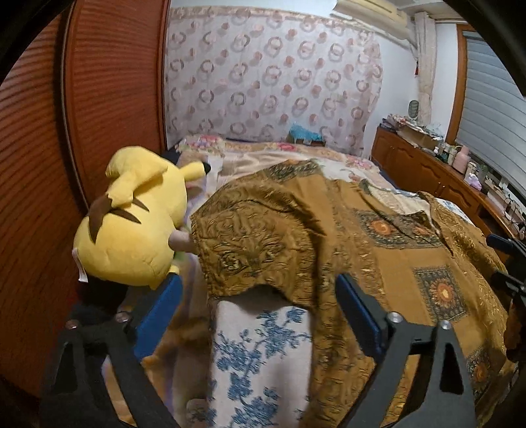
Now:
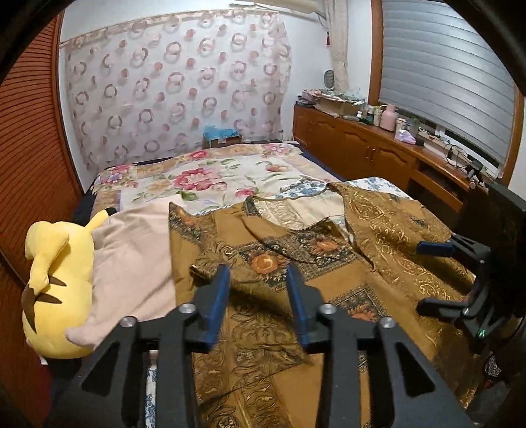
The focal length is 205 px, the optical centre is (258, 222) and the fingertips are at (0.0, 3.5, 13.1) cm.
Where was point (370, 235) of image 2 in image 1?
[449, 235]
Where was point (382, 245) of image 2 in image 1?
[456, 246]
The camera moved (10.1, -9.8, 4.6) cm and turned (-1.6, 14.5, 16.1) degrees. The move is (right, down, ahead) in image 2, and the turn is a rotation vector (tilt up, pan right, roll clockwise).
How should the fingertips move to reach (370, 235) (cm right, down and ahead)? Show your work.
In image 1: (449, 235)
Lens distortion: too large to triangulate
Depth by eye ~ 29.9 cm
Right of the camera ~ 18.3 cm
Down from the camera ~ 2.1 cm
Offset = (right, down, depth) - fingertips = (18.3, 2.1, 29.9) - (0.0, 3.5, 13.1) = (18.3, -1.4, 16.8) cm
Between the fingers? no
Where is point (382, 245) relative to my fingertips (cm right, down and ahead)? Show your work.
In image 1: (456, 246)
Lens distortion: too large to triangulate
Depth by eye ~ 28.9 cm
Right of the camera ~ 20.5 cm
Down from the camera ~ 3.8 cm
Offset = (right, down, depth) - fingertips = (20.5, 3.8, 28.9) - (0.0, 3.5, 13.1) = (20.5, 0.3, 15.8) cm
Between the fingers? no
